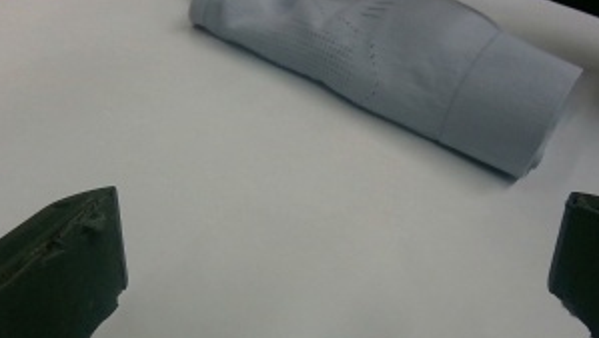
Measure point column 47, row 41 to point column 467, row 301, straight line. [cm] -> It's about 33.1 cm.
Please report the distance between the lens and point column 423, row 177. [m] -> It's roughly 0.265 m from the lens.
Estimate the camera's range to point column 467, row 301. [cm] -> That's 20.4 cm.
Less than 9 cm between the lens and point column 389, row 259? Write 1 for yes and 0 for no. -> 0
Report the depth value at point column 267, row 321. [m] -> 0.184 m, roughly.
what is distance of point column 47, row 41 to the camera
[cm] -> Roughly 32.2 cm from the viewpoint.
